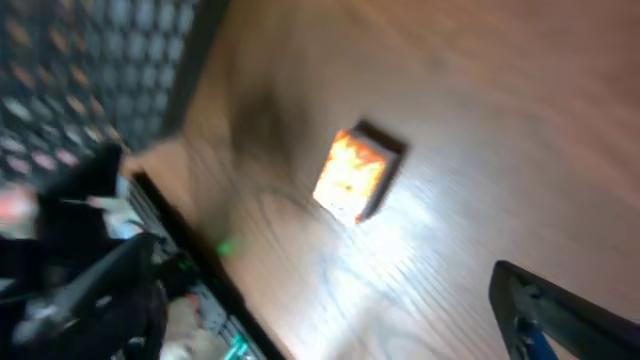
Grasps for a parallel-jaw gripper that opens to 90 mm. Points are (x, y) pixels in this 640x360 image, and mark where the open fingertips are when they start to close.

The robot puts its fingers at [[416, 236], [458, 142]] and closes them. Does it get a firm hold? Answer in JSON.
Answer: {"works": false, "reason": "misses"}

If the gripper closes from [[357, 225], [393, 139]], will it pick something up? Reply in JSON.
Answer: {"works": true}

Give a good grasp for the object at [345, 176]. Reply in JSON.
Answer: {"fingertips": [[324, 148], [404, 196]]}

